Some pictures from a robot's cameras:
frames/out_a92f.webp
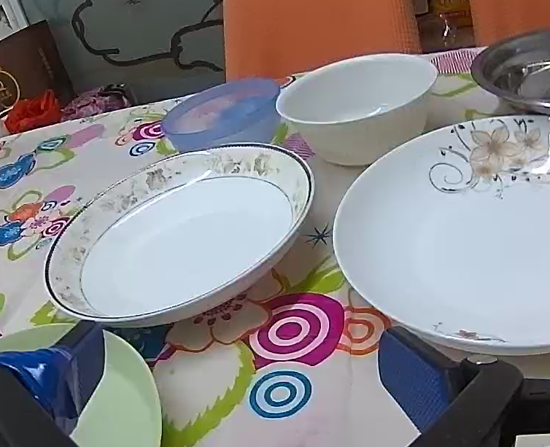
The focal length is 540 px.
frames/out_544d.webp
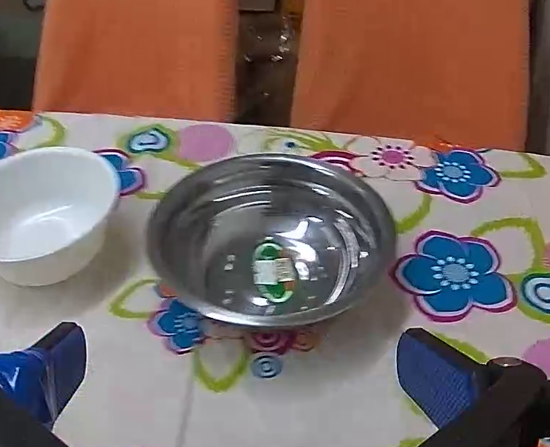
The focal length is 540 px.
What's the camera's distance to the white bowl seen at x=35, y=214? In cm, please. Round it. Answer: 38cm
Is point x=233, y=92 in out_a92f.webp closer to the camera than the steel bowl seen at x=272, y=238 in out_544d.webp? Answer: no
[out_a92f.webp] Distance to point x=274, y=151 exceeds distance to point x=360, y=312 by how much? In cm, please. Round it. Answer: 10cm
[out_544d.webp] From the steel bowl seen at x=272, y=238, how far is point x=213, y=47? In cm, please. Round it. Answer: 54cm
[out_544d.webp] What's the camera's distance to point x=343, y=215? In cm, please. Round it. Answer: 33cm
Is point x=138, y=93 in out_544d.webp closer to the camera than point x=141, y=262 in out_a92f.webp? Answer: no
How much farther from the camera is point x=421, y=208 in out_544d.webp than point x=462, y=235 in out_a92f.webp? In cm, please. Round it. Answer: 12cm
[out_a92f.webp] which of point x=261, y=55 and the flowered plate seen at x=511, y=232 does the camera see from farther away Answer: point x=261, y=55
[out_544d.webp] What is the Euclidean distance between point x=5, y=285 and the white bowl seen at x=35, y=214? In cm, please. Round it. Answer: 7cm
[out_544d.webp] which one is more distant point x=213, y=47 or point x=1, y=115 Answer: point x=213, y=47
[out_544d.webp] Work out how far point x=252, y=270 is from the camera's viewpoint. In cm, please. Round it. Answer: 33cm
